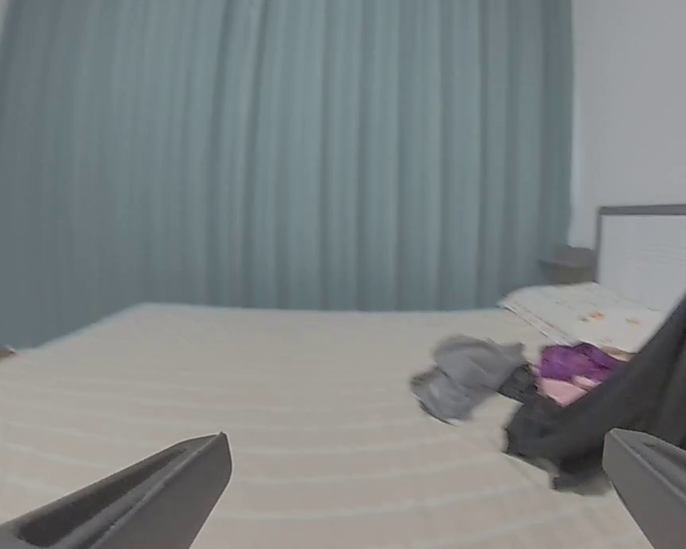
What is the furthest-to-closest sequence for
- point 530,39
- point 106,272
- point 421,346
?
point 106,272 > point 530,39 > point 421,346

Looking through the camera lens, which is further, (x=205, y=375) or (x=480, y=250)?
(x=480, y=250)

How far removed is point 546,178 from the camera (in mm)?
1858

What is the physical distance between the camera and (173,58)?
186.3 cm

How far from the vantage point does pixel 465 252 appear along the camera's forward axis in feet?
6.314

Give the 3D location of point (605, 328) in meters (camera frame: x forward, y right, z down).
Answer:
(1.017, 0.739, 0.168)

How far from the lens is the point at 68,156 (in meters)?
1.949

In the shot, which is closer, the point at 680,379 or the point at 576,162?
the point at 680,379

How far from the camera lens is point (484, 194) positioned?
6.191ft

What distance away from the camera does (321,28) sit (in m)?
1.814

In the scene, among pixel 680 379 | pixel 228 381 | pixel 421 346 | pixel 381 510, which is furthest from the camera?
pixel 421 346

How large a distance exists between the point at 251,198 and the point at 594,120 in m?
1.679

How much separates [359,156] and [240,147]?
569 mm

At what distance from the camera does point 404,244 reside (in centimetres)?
193.3

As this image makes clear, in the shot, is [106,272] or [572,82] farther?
[106,272]

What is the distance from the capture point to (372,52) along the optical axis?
181.8 centimetres

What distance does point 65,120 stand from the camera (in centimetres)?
192.6

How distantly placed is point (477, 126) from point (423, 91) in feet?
1.022

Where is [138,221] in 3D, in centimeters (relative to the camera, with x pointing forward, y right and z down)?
(197.7, -102.6, -24.7)

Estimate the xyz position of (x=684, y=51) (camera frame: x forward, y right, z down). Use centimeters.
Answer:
(96.7, 113.4, -75.5)

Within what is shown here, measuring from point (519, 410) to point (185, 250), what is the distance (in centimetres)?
173.6

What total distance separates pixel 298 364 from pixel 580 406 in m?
0.720

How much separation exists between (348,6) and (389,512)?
207.9 cm
